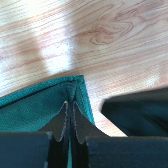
Input: Left/right offset of the napkin located at x=25, y=115 with respect to the end effector?
Options: right by 4.5 centimeters | left by 4.5 centimeters
Output: left by 4.5 centimeters
